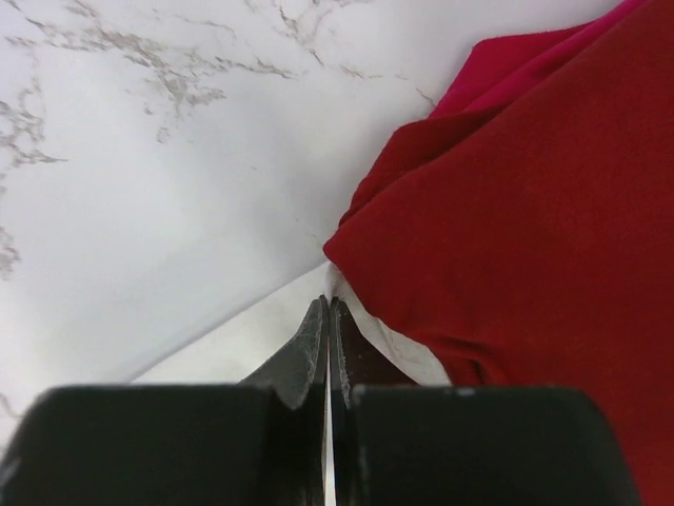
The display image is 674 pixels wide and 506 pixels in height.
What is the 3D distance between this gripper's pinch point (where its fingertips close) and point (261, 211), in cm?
5.1

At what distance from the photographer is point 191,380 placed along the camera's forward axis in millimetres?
172

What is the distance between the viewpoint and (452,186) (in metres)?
0.126

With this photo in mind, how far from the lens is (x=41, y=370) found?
17.4 cm

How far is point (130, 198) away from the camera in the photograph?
0.171 meters

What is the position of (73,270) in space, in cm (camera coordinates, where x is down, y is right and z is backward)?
(0.7, -11.1, -17.2)

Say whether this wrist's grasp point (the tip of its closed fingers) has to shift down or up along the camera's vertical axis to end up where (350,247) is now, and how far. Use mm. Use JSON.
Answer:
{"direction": "up", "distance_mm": 23}

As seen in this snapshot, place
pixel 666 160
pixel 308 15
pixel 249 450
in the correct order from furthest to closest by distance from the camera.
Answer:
1. pixel 308 15
2. pixel 666 160
3. pixel 249 450

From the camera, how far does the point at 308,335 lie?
0.108m

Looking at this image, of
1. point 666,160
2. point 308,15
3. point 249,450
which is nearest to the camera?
point 249,450

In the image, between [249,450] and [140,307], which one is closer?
[249,450]

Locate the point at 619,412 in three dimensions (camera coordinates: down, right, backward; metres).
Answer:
(0.050, 0.090, -0.128)

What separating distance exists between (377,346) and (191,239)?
8.8 centimetres

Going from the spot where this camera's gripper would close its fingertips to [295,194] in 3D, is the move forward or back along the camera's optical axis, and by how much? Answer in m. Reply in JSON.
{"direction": "forward", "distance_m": 0.019}

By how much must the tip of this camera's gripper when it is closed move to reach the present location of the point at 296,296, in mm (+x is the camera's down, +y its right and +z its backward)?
(-3, -14, -20)

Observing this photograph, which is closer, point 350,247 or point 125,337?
point 350,247

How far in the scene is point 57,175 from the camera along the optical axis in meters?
0.171

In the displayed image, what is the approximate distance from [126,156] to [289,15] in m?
0.088

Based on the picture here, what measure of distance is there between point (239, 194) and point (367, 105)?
63 mm

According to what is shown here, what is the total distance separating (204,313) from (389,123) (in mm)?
108

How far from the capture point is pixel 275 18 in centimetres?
16.6

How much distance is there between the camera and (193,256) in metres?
0.170

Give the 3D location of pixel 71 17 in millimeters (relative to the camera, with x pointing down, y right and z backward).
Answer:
(-98, -109, -169)

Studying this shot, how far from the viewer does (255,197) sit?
0.169 metres

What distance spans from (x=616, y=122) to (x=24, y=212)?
0.726ft

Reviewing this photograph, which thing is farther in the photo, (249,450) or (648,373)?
(648,373)

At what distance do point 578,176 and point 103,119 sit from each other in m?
0.179
